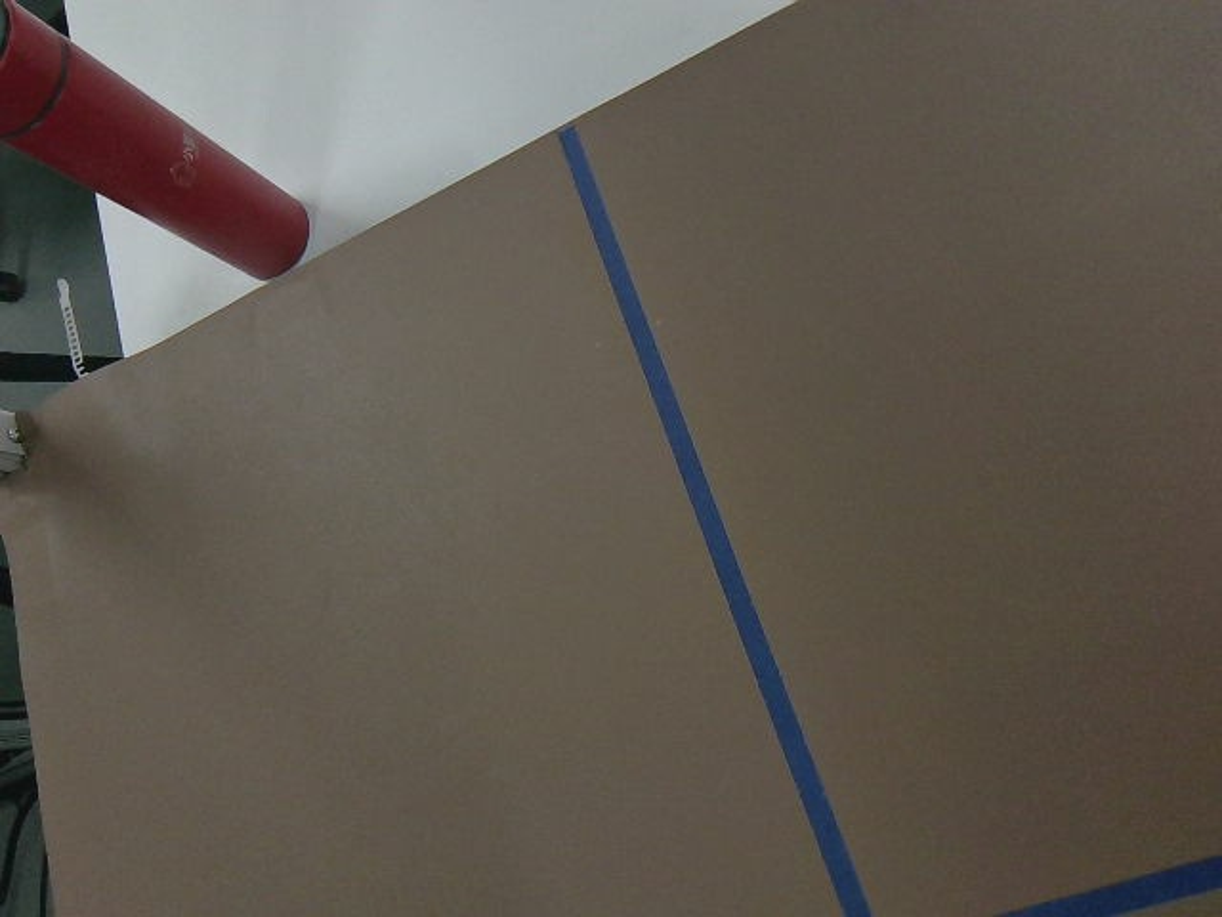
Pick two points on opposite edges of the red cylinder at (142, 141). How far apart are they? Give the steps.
True size ≈ 6.1 cm
Opposite edges: (105, 195), (166, 109)
Apparent size = √((166 - 105)² + (195 - 109)²) = 105 px
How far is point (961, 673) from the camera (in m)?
0.345
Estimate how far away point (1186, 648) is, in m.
0.322
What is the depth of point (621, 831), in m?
0.375
